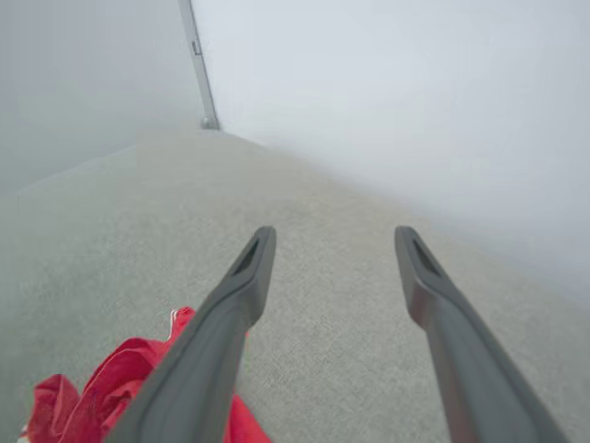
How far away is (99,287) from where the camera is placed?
0.328 meters

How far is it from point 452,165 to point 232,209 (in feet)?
1.196

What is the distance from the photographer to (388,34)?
1.544 feet

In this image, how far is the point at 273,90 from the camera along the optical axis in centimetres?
75.4

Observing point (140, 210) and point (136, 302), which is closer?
point (136, 302)

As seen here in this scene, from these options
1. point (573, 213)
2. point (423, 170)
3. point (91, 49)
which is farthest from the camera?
point (91, 49)

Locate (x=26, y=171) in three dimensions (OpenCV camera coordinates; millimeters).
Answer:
(-653, -122, 785)

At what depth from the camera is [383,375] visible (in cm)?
23.6

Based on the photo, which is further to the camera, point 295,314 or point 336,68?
point 336,68

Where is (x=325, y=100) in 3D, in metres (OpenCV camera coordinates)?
(0.065, -0.260, 0.636)

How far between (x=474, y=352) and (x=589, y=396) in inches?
10.88

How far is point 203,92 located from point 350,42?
60.8 cm

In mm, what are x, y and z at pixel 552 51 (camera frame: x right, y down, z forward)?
(315, -210, 322)

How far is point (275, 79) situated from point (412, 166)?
0.405 metres

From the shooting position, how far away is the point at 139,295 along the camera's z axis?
12.49 inches

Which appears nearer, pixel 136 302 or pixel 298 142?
pixel 136 302

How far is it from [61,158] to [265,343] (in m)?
0.843

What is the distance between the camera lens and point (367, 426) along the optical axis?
0.210 m

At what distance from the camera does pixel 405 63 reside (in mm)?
470

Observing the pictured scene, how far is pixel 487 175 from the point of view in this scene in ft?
1.460

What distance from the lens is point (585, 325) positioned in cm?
26.5

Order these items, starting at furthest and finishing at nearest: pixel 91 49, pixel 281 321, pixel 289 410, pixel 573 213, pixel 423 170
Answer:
1. pixel 91 49
2. pixel 423 170
3. pixel 573 213
4. pixel 281 321
5. pixel 289 410

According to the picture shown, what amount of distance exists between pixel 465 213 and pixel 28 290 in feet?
1.983
